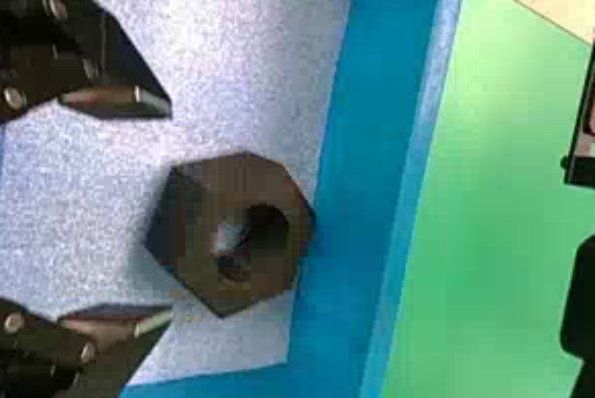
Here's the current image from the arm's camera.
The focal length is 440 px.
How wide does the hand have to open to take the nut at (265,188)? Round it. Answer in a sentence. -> The physical width of the nut at (265,188) comes out to 11 centimetres.
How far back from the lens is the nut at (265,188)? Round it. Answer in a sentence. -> In this image, the depth of the nut at (265,188) is roughly 28 centimetres.
